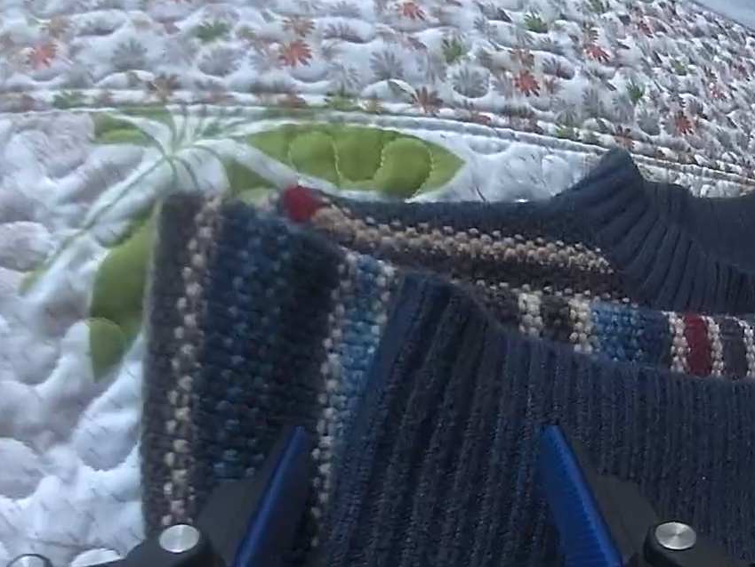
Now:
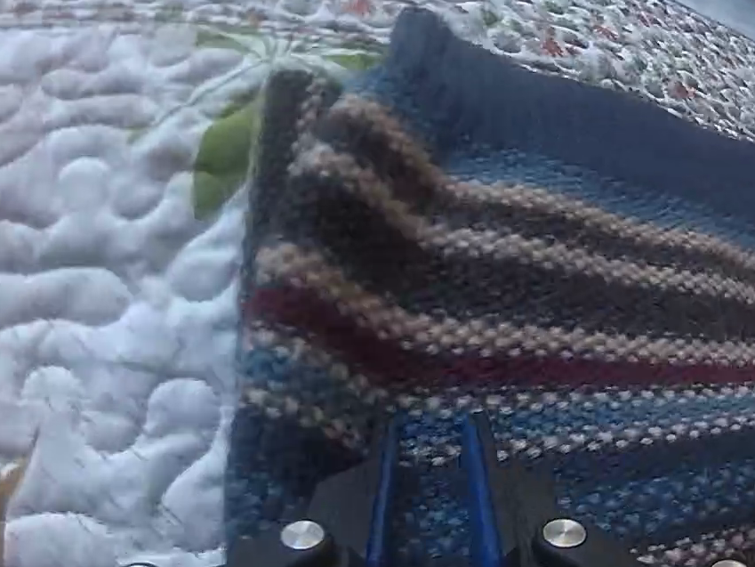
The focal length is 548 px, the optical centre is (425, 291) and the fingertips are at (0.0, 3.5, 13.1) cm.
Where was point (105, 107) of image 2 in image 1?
out of view
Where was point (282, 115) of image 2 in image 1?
[168, 261]
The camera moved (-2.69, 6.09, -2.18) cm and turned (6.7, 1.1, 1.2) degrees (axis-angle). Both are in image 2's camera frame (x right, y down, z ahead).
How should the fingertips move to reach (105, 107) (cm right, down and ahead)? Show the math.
In image 1: out of view, so can't triangulate
Depth by eye ~ 14.6 cm
Right of the camera ~ -10.2 cm
Down from the camera ~ -5.9 cm
From the fingertips = (right, down, depth) - fingertips = (-10.2, -5.9, 14.6) - (0.0, 3.5, 13.1) = (-10.2, -9.4, 1.5) cm
If I closed now, would that point be between the fingertips? no
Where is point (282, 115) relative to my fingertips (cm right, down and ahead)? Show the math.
In image 1: (168, 261)
Lens distortion: noticeable, but triangulation still works here
Corrected for the turn = (168, 261) rotated by (-6.7, -1.1, -1.2) degrees = (155, 331)
Disparity in y = 331 - 115 = 216 px
Pixels from centre = 331 - 291 = 40 px
Depth = (focal length * move down - pixels from centre * move ahead) / disparity = (548 * 6.09 - 40 * (-2.18)) / 216 = (3337.32 - (-87.2)) / 216 = 3424.52 / 216 = 15.9 cm
Right of the camera ~ -4.4 cm
Down from the camera ~ -5.4 cm
From the fingertips = (right, down, depth) - fingertips = (-4.4, -5.4, 15.9) - (0.0, 3.5, 13.1) = (-4.4, -8.9, 2.8) cm
If I closed now, would that point be between the fingertips? no
